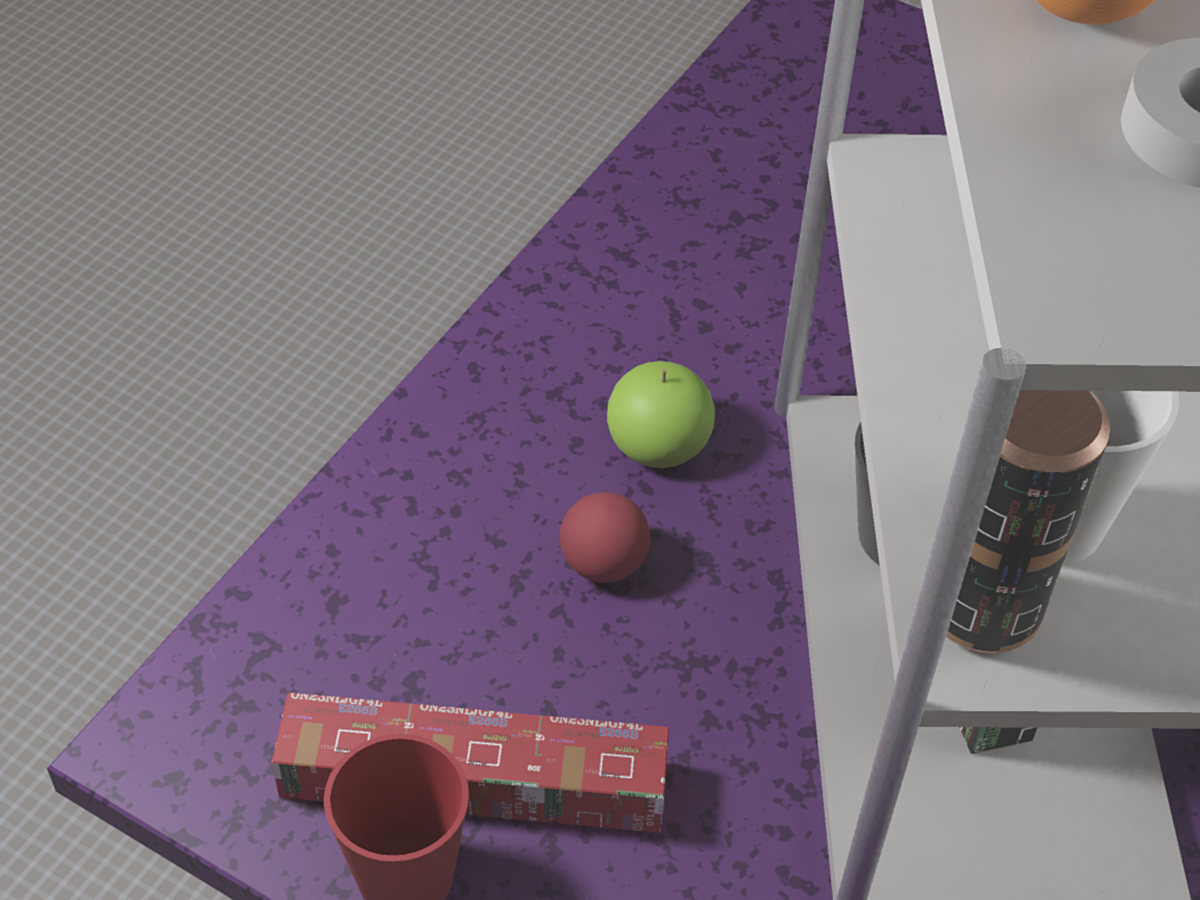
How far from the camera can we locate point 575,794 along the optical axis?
3.275 feet

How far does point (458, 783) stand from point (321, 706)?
114 millimetres

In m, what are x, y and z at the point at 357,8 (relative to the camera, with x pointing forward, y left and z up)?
(2.675, 0.346, 0.631)

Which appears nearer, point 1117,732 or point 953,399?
point 953,399

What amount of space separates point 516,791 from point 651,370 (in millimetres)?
291

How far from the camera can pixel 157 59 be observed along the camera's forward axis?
2590mm

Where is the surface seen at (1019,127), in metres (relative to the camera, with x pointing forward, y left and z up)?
(0.714, -0.160, 0.123)

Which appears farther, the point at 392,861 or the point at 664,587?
the point at 664,587

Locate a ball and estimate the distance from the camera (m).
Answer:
(605, 537), 1.090 m

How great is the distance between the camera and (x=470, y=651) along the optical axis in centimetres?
109.5

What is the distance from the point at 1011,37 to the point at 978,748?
0.443 metres

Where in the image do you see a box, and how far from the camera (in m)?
(492, 758), 1.005 m

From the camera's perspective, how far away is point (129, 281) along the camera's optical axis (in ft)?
7.592

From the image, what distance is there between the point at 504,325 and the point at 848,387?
0.768ft

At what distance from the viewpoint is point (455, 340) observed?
1.254 metres

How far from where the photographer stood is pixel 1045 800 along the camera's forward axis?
40.43 inches

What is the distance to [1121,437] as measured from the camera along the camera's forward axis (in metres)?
0.843

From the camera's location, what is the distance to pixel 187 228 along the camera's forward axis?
2377 millimetres

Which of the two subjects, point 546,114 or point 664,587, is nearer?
point 664,587
